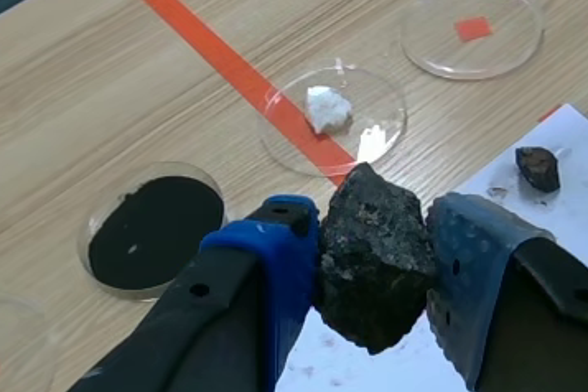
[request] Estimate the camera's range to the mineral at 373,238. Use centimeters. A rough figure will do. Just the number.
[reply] 14
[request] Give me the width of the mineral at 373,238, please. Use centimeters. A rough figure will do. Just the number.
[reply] 3
